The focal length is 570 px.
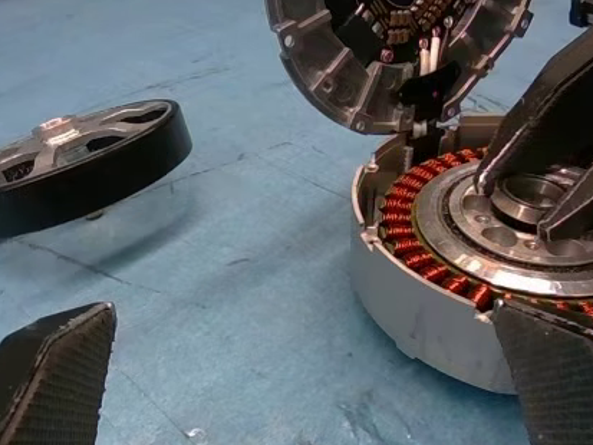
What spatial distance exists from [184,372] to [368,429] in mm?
49

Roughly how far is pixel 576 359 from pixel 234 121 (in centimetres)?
20.5

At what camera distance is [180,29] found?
0.370 metres

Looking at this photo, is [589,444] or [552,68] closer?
[589,444]

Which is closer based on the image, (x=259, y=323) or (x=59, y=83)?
(x=259, y=323)

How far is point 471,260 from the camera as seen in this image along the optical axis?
0.135 m

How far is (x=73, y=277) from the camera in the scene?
0.577ft

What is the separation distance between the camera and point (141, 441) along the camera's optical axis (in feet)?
0.418

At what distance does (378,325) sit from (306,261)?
1.58 inches

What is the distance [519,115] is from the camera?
16.0 centimetres

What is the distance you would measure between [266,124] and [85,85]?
112 mm

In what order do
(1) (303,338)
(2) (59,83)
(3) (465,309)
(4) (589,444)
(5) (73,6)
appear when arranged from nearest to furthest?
(4) (589,444), (3) (465,309), (1) (303,338), (2) (59,83), (5) (73,6)

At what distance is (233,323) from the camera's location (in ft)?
0.522

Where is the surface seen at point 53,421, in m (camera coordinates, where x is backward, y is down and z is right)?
(-0.071, 0.027, -0.033)

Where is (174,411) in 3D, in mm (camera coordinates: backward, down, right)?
(-135, 47, -30)

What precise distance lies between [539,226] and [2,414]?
0.120 m

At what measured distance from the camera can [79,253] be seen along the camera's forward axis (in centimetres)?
18.5

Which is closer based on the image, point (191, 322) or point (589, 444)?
point (589, 444)

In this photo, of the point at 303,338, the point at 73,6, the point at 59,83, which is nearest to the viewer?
the point at 303,338

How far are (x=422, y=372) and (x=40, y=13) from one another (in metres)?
0.393

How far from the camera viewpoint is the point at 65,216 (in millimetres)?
160

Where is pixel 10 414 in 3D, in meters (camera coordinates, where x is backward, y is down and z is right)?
(-0.063, 0.023, -0.034)

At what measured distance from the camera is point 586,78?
0.156 m
